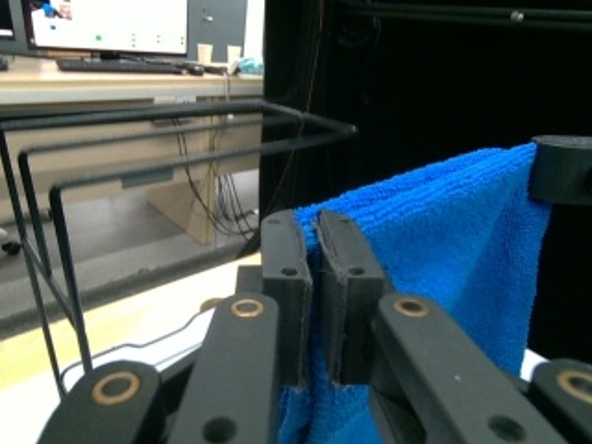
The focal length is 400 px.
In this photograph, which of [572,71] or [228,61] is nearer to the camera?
[572,71]

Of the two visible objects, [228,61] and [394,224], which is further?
[228,61]

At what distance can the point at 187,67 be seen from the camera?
1622 mm

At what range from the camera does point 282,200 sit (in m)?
1.57

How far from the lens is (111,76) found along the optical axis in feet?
4.36

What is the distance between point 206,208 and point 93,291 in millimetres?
564

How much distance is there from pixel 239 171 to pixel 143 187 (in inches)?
17.34

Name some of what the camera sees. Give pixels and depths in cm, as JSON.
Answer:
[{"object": "keyboard", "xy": [119, 65], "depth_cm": 145.1}]

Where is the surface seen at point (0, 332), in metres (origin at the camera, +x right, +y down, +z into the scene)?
(-0.940, 0.351, 1.201)

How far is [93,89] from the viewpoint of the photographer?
1214mm

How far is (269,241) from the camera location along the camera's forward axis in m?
0.09

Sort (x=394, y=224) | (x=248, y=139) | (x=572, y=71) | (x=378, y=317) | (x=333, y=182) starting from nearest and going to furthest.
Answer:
1. (x=378, y=317)
2. (x=394, y=224)
3. (x=572, y=71)
4. (x=333, y=182)
5. (x=248, y=139)

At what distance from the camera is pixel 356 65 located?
1.45 m

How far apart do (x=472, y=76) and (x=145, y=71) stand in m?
1.11

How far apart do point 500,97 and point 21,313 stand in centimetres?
163.1

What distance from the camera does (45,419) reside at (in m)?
0.34

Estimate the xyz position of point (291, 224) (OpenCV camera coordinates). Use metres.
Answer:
(-0.001, 0.001, 0.103)

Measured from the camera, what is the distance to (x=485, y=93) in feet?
3.84
